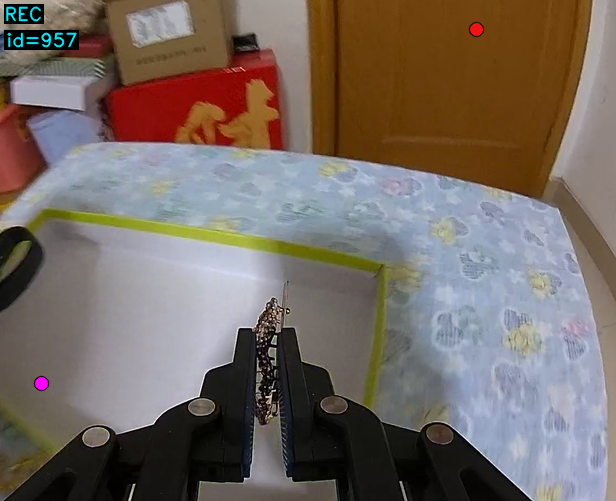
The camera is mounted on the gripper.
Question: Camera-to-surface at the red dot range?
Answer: Roughly 69.0 centimetres from the viewpoint.

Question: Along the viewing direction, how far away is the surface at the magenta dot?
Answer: About 15.6 centimetres.

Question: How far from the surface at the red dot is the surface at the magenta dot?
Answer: Close to 106.9 centimetres.

